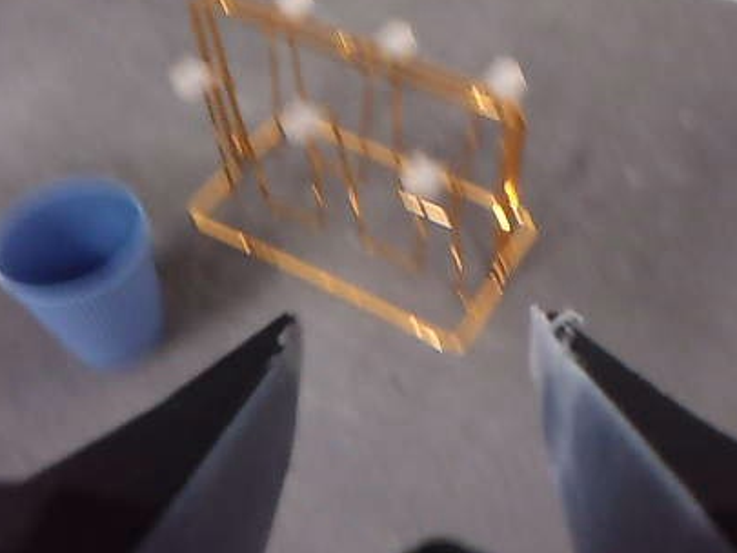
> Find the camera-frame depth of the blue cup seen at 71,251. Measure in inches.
19.9 in
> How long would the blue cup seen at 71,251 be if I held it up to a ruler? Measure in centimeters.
11.8 cm
